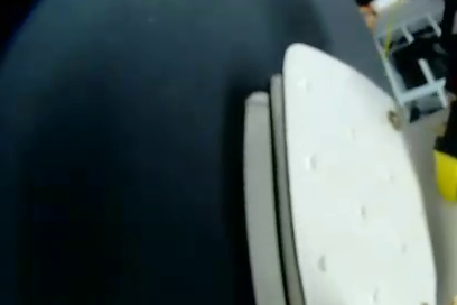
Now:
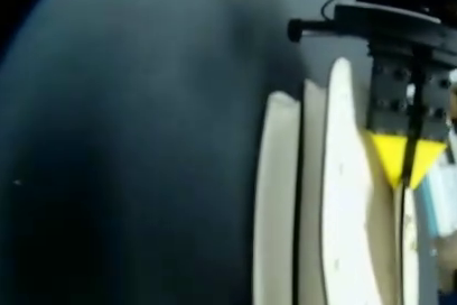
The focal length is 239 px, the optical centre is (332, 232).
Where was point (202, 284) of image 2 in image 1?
[212, 277]
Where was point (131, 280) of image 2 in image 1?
[148, 272]
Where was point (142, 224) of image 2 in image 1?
[159, 223]
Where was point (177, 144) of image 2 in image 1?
[190, 151]
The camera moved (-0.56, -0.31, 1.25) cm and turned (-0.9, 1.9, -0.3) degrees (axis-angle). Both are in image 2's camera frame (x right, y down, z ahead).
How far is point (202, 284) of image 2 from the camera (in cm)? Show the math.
In image 1: (212, 277)
Lens distortion: too large to triangulate
Estimated depth ~ 10.2 cm
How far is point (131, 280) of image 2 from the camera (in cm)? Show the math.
In image 1: (148, 272)
Lens distortion: too large to triangulate
Estimated depth ~ 7.3 cm
